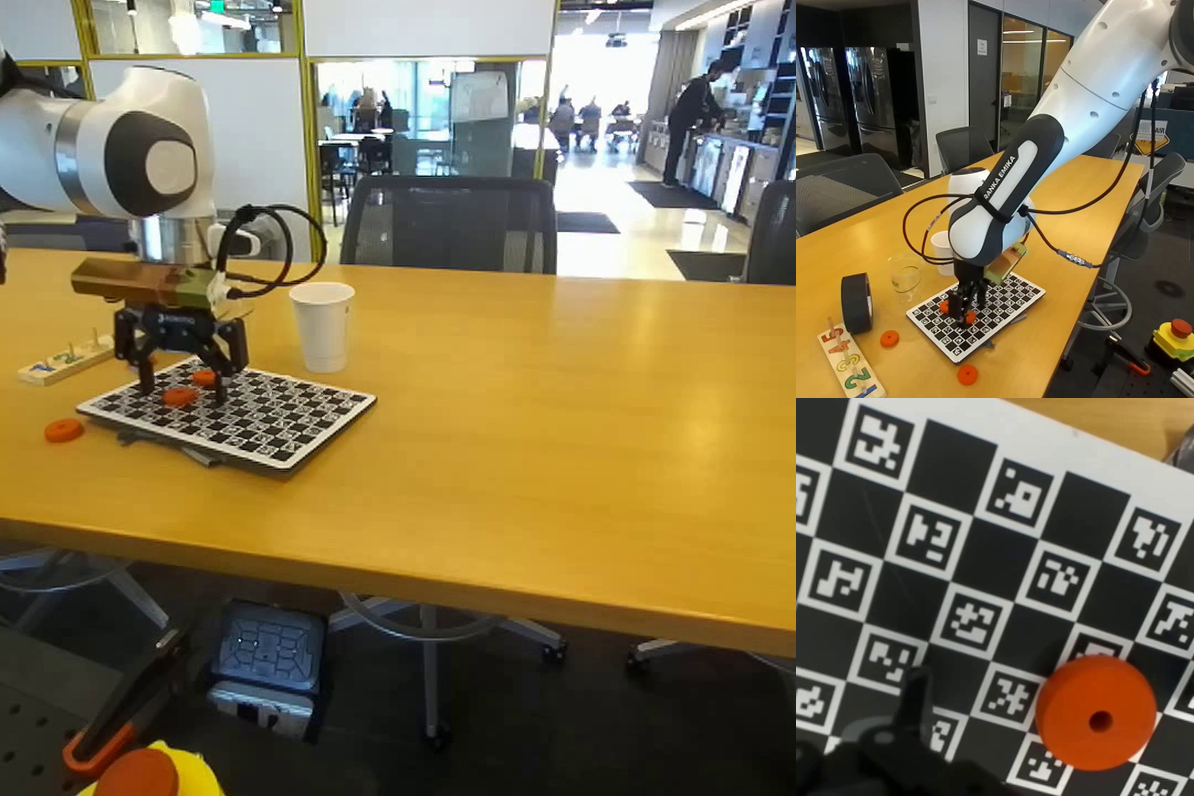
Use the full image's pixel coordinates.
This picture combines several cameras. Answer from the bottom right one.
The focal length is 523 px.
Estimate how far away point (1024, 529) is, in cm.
14.8
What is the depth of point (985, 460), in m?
0.142
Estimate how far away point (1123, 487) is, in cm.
14.6
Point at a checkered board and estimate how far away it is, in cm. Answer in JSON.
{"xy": [914, 540], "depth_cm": 14.8}
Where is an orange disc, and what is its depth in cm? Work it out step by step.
Location: (1078, 708)
Edge pixels: (1049, 751), (1142, 674)
Size in pixels = sqrt((1142 - 1049)^2 + (751 - 674)^2) = 121 px
True size ≈ 3.7 cm
Distance from the camera = focal length * true size / size in pixels = 523 * 3.7 / 121 = 16.0 cm
